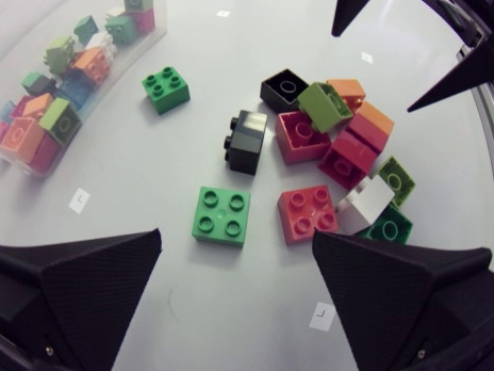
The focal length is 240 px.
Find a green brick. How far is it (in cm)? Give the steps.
Position in the image: (220, 218)
Opposite edges: (196, 212), (247, 220)
Apparent size = sqrt((247 - 196)**2 + (220 - 212)**2) = 52 px
True size ~ 3.1 cm
Depth = focal length * true size / apparent size = 240 * 3.1 / 52 = 14.3 cm
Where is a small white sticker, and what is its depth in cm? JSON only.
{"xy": [325, 310], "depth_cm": 13.4}
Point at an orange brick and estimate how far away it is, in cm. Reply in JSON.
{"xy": [93, 63], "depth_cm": 17.0}
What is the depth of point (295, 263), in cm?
14.8
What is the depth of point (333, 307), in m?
0.134
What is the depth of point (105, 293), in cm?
6.2
